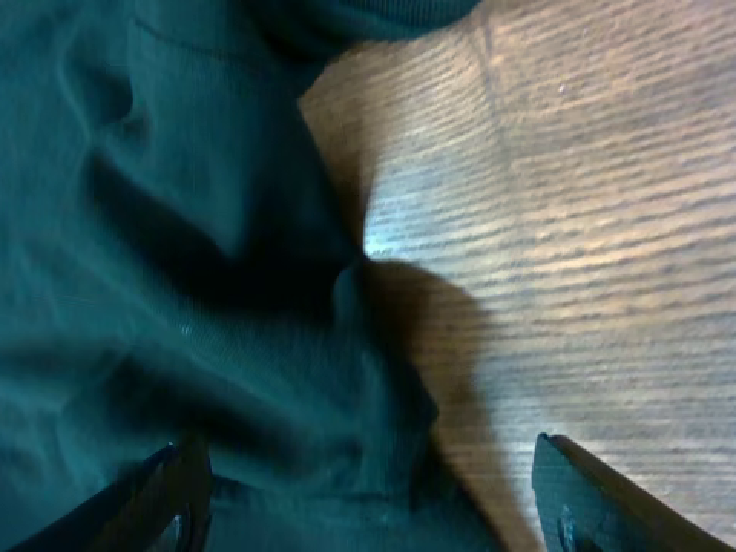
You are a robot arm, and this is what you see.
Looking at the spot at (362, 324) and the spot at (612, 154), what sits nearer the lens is the spot at (612, 154).
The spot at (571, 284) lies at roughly 120 millimeters from the camera.
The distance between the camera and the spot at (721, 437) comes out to 109 millimeters.
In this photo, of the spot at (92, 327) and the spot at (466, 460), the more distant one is the spot at (92, 327).
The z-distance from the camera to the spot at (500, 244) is 127 millimeters.
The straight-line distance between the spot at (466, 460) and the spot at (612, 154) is 90 millimeters.
